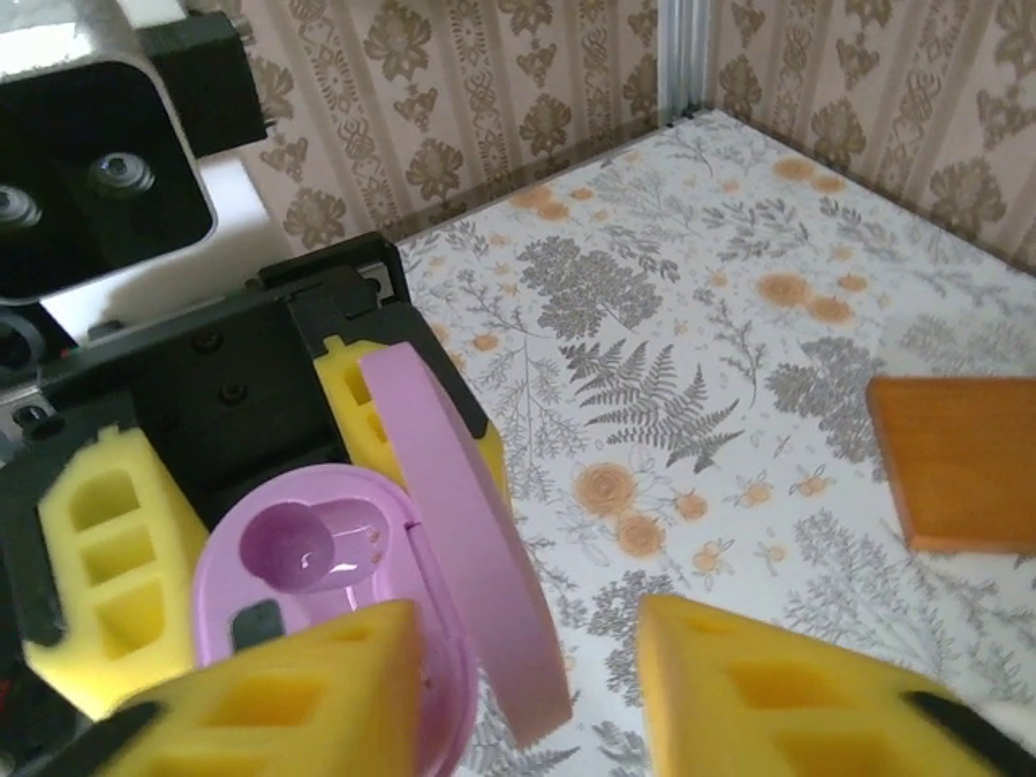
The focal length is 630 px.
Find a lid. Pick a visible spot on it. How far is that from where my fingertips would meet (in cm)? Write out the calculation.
Where the fingertips would meet: pixel (530, 628), depth ≈ 9.3 cm
Lid: pixel (497, 598), depth ≈ 7.5 cm
Forward = object depth - fingertip depth = 7.5 - 9.3 = -1.8 cm
Right of the fingertips ≈ -0.4 cm
Down from the fingertips ≈ -1.1 cm
Total distance = sqrt(forward^2 + right^2 + down^2) = sqrt((-1.8)^2 + (-0.4)^2 + (-1.1)^2) = 2.1 cm
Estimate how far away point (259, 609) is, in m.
0.10
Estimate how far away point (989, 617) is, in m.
0.34
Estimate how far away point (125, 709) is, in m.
0.06
